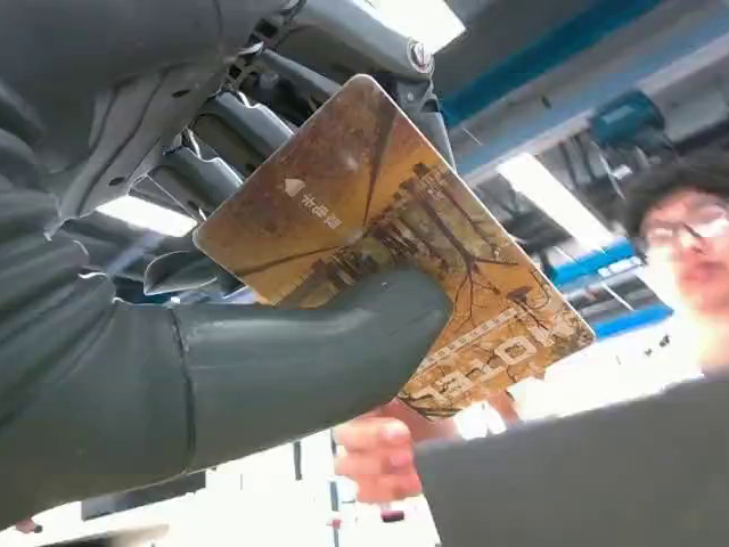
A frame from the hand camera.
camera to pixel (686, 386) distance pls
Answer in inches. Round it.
7
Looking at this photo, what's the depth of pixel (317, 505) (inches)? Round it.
24
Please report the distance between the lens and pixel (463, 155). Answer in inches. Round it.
93
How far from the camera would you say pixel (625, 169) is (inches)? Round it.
68
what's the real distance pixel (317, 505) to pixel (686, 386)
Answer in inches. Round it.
21
